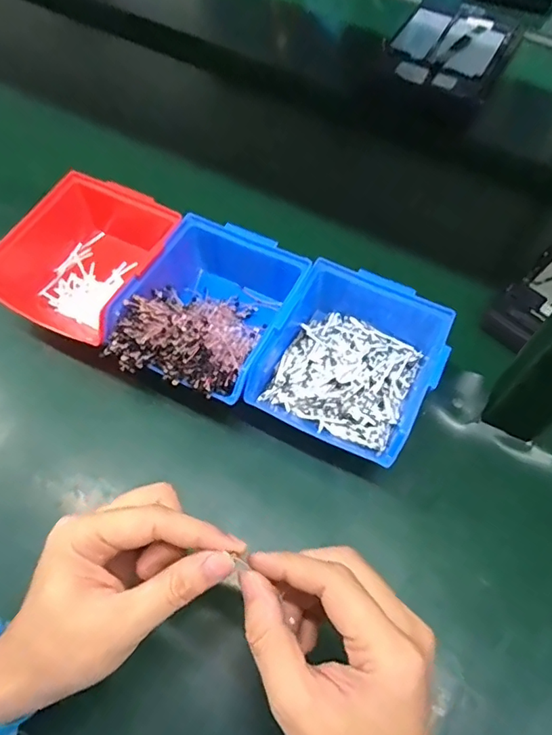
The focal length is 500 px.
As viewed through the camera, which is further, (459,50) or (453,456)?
(459,50)

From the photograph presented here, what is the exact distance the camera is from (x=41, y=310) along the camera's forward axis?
0.46m

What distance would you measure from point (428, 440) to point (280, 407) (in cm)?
12.5

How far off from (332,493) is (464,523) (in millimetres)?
106

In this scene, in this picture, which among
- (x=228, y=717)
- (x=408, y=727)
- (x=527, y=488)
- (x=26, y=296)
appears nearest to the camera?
(x=408, y=727)

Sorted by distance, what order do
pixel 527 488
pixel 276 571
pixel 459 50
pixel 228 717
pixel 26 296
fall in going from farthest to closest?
pixel 459 50
pixel 26 296
pixel 527 488
pixel 228 717
pixel 276 571

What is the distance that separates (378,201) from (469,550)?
57.4cm

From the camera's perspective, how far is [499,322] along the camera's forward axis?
461mm

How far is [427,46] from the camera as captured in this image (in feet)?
2.30

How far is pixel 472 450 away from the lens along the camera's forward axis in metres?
0.41

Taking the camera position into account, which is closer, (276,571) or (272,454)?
(276,571)

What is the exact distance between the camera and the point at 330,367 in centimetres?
41.7

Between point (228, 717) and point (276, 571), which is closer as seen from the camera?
point (276, 571)

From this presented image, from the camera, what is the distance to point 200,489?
0.40m

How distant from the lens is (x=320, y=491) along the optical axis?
1.275 ft

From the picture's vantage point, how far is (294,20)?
1061 millimetres

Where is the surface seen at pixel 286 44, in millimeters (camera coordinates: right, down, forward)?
(22, -688, 1096)

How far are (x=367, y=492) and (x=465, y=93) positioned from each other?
1.788 ft

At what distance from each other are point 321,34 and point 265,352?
979 millimetres

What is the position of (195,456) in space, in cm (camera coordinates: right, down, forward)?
(-6.6, 7.3, 41.0)

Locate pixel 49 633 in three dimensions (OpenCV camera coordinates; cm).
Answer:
(-10.7, 12.6, 23.6)

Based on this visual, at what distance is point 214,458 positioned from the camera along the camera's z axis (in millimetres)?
408

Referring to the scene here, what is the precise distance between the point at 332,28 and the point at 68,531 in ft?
4.18
